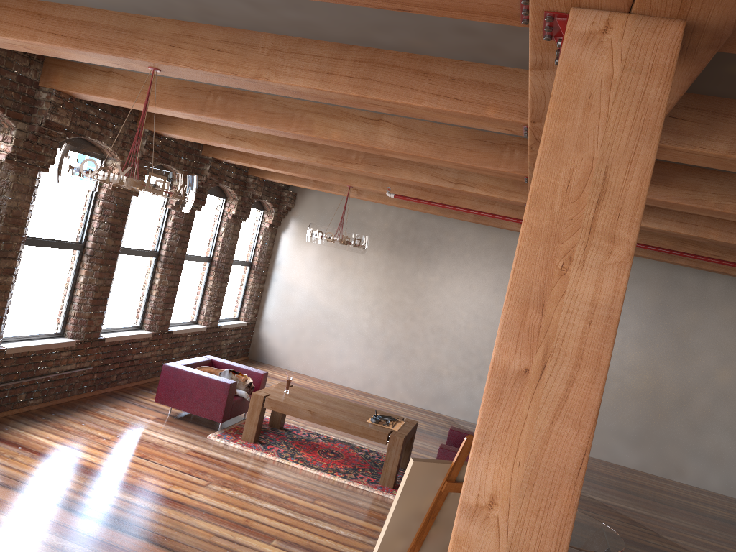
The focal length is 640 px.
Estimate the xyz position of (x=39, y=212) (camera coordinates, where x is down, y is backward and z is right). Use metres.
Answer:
(-0.34, -6.32, -3.26)

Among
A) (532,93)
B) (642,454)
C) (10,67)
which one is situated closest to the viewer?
(532,93)

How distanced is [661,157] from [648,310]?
24.7 ft

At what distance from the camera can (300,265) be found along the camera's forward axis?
11469mm

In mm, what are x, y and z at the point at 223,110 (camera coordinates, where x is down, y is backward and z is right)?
(-1115, -5213, -1186)

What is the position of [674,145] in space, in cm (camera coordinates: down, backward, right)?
(-48, -300, 144)

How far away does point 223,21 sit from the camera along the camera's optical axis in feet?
11.6

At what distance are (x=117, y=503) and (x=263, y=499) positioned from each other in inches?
49.3

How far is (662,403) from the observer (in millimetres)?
9869

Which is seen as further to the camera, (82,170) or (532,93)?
(82,170)

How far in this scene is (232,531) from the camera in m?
4.91

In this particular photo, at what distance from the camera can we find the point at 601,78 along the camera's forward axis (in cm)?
168

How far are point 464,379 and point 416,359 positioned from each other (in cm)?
86

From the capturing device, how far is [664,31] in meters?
1.65

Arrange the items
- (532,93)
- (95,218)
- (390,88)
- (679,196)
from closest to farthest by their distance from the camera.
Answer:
1. (532,93)
2. (390,88)
3. (679,196)
4. (95,218)

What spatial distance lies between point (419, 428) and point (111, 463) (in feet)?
15.9

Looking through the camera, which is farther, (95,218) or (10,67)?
(95,218)

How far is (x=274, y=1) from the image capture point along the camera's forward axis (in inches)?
120

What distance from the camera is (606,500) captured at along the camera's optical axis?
26.0 feet

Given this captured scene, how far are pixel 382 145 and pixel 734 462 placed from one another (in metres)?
8.22

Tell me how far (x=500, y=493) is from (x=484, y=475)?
59 millimetres

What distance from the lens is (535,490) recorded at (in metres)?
1.65

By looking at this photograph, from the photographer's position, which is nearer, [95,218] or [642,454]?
[95,218]
